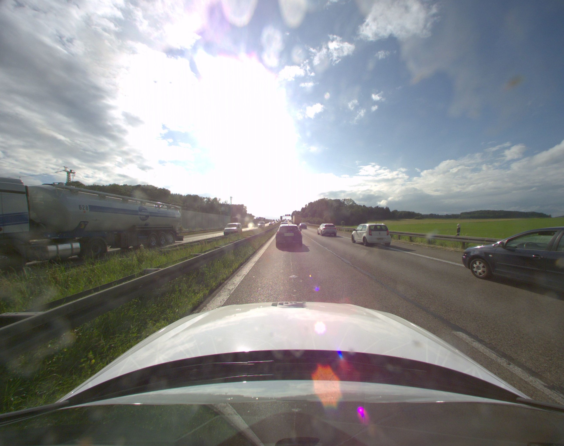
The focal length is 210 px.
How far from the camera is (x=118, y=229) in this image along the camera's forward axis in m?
14.0

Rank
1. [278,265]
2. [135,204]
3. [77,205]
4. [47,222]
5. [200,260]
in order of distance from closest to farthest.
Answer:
[200,260] → [278,265] → [47,222] → [77,205] → [135,204]

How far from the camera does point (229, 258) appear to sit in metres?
7.25

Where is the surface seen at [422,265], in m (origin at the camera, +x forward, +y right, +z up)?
(7.44, 4.81, -1.51)

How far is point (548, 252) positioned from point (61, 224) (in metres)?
16.9

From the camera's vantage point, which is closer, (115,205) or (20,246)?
(20,246)

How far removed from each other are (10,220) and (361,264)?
13.5 m

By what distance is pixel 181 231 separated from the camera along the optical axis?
881 inches

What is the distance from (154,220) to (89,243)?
5.85m

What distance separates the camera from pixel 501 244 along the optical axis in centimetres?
499

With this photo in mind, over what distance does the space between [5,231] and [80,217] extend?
3.50m

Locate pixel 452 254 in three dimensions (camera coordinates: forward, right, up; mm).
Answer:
(9798, 7742, -1494)

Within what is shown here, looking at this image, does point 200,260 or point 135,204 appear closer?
point 200,260

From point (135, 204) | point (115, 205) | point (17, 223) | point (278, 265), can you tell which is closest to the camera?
point (278, 265)

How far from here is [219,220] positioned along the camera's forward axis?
256 feet

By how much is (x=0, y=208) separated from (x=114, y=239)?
14.7ft

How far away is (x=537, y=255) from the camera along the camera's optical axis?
441 cm

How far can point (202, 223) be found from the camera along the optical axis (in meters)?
62.9

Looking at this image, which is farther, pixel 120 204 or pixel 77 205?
pixel 120 204

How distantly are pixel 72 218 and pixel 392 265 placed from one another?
15.9 metres

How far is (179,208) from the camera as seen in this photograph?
22.4 m

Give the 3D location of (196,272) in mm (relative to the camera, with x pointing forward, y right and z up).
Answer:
(5369, -2286, -1264)

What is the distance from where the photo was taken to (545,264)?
4.28m
